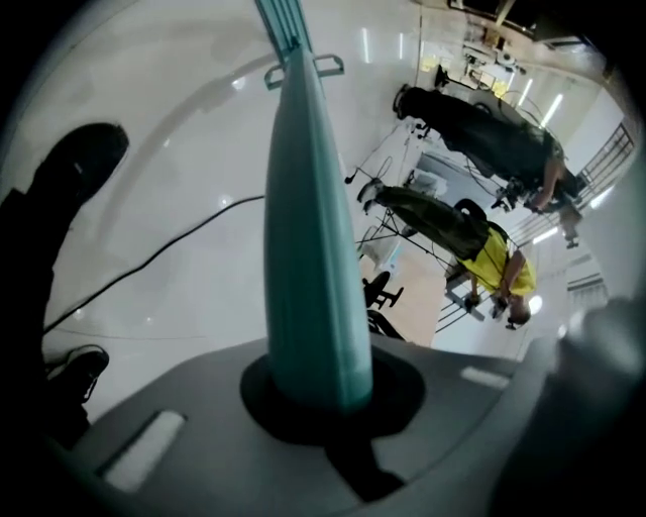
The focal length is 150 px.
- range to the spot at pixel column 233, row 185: 341 mm
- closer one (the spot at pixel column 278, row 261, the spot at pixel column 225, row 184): the spot at pixel column 278, row 261
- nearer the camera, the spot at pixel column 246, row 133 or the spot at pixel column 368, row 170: the spot at pixel column 246, row 133
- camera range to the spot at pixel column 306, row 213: 65 mm
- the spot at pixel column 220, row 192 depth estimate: 322 mm
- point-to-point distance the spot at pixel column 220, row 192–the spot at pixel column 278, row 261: 390 mm
